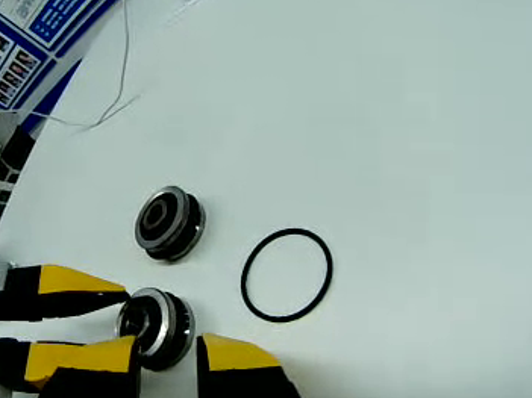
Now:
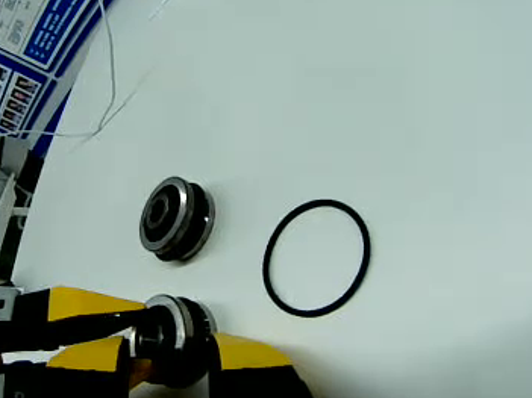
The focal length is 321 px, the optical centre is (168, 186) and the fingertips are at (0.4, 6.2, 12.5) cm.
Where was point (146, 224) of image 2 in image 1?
[142, 224]
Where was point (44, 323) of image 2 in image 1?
[34, 295]
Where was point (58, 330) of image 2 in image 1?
[46, 302]
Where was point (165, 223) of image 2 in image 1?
[161, 226]
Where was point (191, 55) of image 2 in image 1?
[203, 73]
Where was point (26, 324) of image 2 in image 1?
[15, 295]
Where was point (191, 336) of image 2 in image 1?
[174, 326]
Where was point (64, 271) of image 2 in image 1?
[47, 246]
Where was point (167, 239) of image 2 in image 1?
[161, 241]
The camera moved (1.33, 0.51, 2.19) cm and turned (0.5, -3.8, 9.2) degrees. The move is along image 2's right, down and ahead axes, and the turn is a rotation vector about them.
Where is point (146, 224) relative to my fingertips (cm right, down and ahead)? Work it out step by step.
Match in image 1: (142, 224)
Lens distortion: small
Corrected for the turn = (142, 224) rotated by (-0.5, 3.8, -9.2) degrees = (170, 229)
Shift in x = 170 - 146 = 24 px
Pixels from centre = 170 - 168 = 2 px
Depth = (focal length · move right - pixels from centre · move ahead) / shift = (321 · 1.33 - 2 · 2.19) / 24 = (426.93 - 4.38) / 24 = 422.55 / 24 = 17.6 cm
Right of the camera = (x - centre x) · depth / focal length = (146 - 168) · 17.6 / 321 = -1.2 cm
Down from the camera = (y - centre y) · depth / focal length = (224 - 186) · 17.6 / 321 = 2.1 cm
Offset = (right, down, depth) - fingertips = (-1.2, 2.1, 17.6) - (0.4, 6.2, 12.5) = (-1.6, -4.1, 5.1) cm
Between the fingers? no
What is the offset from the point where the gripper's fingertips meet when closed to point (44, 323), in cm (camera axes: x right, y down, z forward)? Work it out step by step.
Match in image 1: (34, 295)
Lens distortion: too large to triangulate
Depth by eye ≈ 13.2 cm
Right of the camera ≈ -5.8 cm
Down from the camera ≈ 6.4 cm
Offset = (right, down, depth) - fingertips = (-5.8, 6.4, 13.2) - (0.4, 6.2, 12.5) = (-6.2, 0.2, 0.7) cm
Between the fingers? no
